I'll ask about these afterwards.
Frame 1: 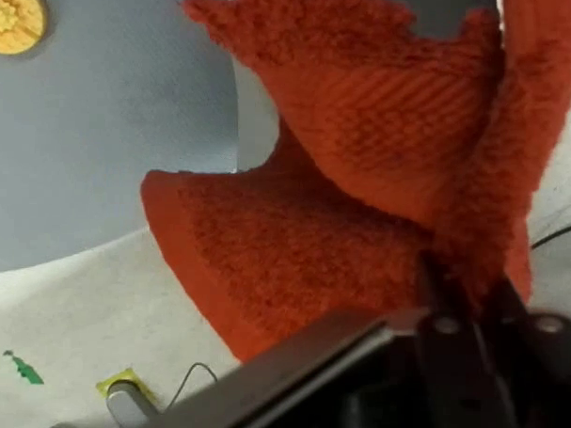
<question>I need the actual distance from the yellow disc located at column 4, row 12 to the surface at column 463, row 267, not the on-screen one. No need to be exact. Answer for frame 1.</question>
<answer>~0.63 metres</answer>
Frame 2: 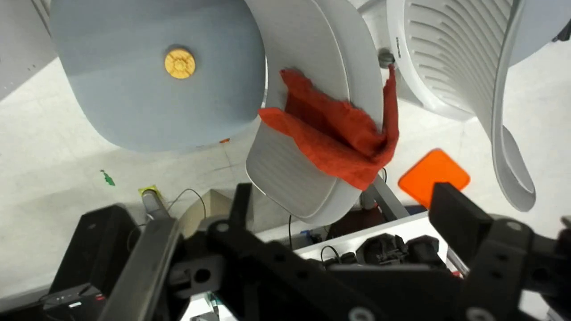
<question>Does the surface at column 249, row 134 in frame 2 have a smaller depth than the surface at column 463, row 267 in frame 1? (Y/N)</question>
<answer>N</answer>
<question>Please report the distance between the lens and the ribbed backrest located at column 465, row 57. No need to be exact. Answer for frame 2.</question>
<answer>~0.59 metres</answer>
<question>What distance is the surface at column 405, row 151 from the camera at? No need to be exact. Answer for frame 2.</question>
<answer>~1.64 metres</answer>
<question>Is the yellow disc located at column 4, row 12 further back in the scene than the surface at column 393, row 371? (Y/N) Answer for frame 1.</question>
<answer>Y</answer>
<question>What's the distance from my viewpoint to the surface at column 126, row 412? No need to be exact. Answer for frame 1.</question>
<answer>~1.41 metres</answer>
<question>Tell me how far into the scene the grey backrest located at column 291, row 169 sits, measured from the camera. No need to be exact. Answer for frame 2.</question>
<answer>~0.69 metres</answer>
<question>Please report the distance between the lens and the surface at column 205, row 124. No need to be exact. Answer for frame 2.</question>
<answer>~0.92 metres</answer>
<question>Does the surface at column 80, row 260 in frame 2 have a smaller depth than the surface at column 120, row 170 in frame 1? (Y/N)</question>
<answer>N</answer>
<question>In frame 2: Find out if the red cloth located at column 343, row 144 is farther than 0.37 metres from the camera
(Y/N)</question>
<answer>Y</answer>
